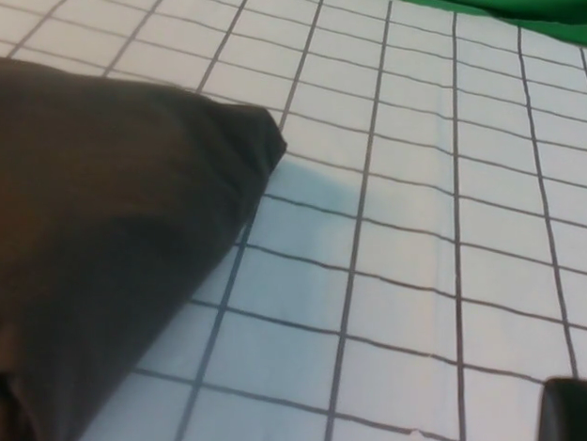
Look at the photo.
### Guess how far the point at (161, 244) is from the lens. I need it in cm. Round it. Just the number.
30

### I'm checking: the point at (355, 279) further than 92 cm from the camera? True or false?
False

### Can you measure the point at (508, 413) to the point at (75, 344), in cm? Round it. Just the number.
16

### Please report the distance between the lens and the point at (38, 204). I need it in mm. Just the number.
279

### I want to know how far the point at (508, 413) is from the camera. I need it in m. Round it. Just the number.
0.32

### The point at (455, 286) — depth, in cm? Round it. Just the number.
38

